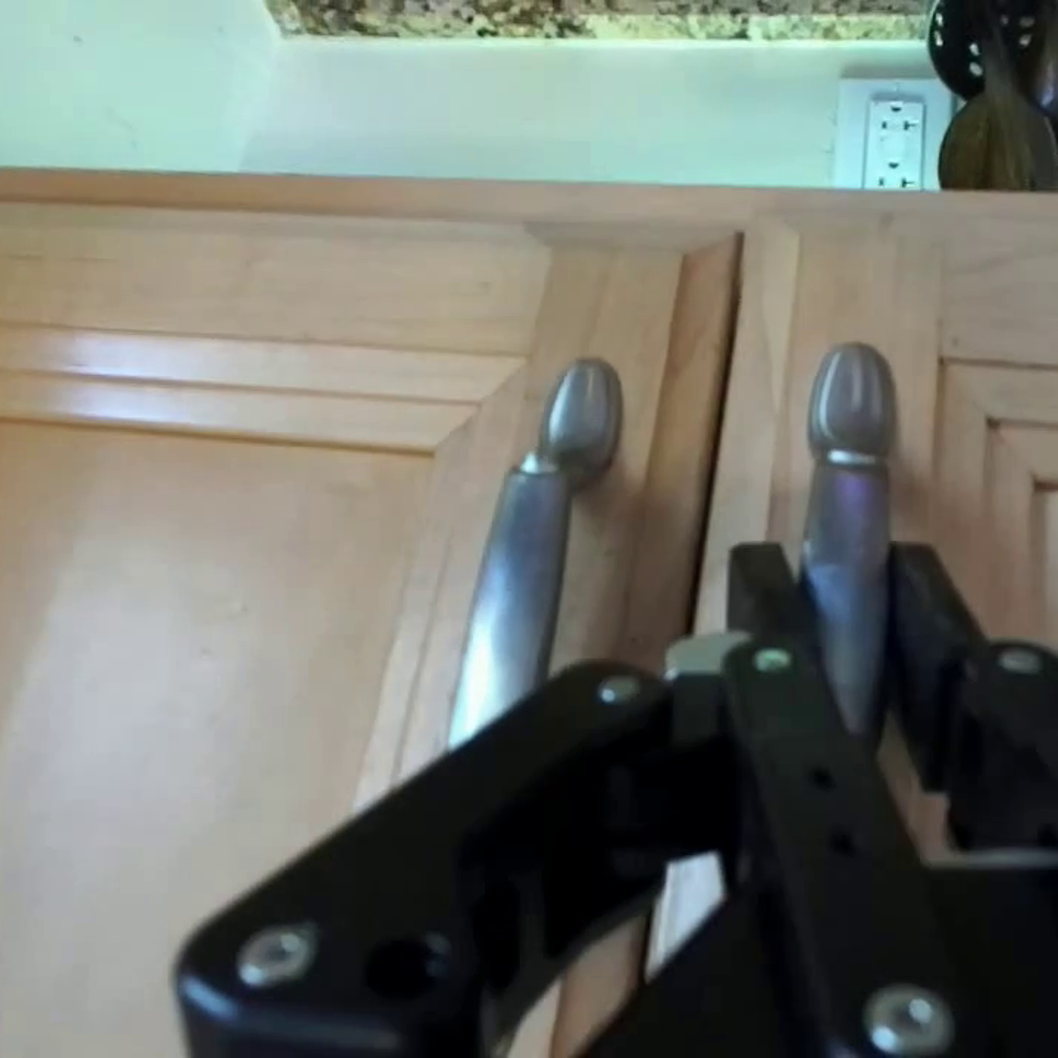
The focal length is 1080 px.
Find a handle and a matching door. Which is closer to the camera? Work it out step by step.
Handle: at (848, 492), depth ≈ 17.4 cm
Matching door: at (37, 663), depth ≈ 22.3 cm
Comparison: 17.4 < 22.3
Closer: handle
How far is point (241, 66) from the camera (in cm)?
70.8
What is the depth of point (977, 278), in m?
0.217
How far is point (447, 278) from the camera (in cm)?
23.3
